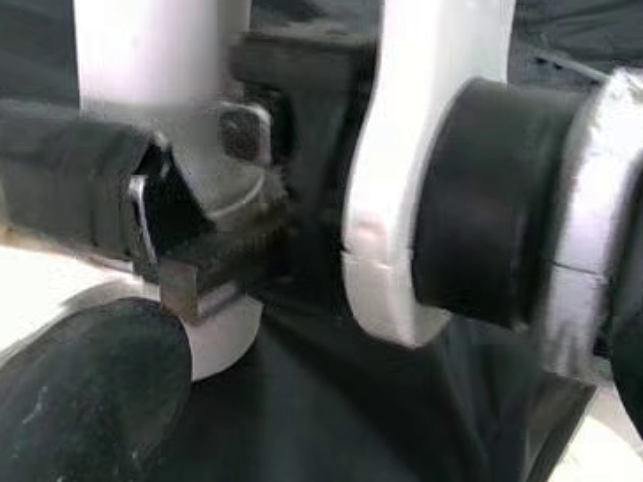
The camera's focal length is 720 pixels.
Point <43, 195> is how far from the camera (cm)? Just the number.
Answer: 13.4
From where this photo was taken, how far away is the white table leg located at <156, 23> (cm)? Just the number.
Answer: 13.6
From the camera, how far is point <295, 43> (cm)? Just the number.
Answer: 12.5
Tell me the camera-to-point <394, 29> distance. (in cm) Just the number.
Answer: 11.2
